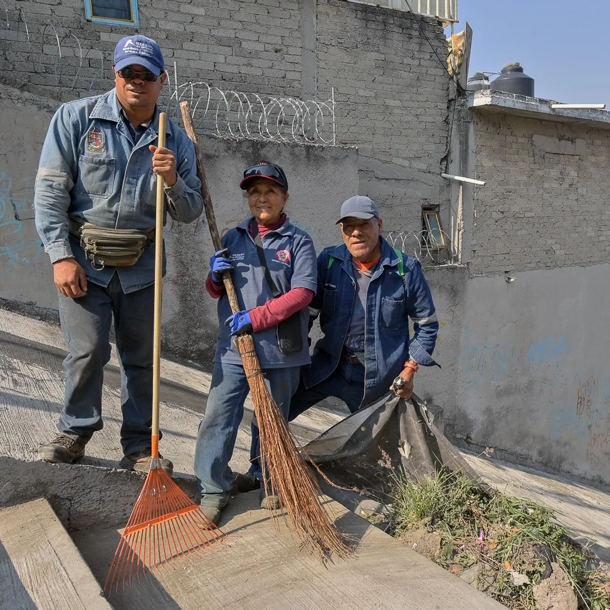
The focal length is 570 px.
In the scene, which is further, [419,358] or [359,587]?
[419,358]

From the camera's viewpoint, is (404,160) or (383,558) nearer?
(383,558)

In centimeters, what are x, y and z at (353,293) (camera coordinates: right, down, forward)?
(28, -7, 323)

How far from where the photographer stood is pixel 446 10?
8.80m

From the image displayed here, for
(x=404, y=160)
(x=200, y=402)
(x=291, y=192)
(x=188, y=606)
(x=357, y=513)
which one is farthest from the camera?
(x=404, y=160)

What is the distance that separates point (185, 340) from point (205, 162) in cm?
186

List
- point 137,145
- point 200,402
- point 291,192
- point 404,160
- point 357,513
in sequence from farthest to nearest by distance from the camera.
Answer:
point 404,160
point 291,192
point 200,402
point 357,513
point 137,145

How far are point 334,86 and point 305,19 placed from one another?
3.11 ft

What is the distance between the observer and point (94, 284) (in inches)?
99.6

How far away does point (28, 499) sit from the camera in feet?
7.84

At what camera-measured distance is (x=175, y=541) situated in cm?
242

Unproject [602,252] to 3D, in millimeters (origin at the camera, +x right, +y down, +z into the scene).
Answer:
(5412, -948, 10367)

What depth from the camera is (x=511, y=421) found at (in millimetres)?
8852

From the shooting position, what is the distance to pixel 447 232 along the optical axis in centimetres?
898

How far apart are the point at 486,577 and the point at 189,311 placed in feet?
13.5

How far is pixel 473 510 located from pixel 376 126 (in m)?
6.66

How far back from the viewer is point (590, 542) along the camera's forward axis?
10.7ft

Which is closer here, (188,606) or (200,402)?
(188,606)

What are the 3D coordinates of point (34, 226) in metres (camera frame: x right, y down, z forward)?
(-2.54, -0.73, 5.34)

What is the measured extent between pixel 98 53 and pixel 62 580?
615 cm

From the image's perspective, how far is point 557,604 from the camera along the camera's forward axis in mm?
2359

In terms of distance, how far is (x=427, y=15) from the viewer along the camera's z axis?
8.59 m

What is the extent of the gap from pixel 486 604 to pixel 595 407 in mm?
8900
